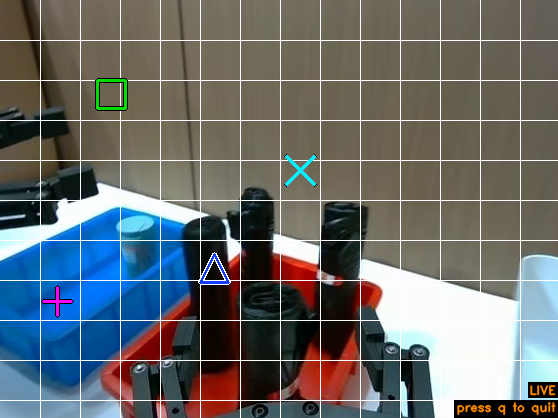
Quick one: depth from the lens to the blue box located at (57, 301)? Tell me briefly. Maybe 488 mm.
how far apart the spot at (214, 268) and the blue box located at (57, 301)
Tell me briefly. Roughly 275 mm.
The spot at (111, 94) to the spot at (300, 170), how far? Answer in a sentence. The distance is about 413 mm.
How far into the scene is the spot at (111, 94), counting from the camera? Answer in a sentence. It's 730 mm away.
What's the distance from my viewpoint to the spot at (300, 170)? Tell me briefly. About 604 mm from the camera.
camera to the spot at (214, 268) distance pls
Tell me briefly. 351 mm from the camera.
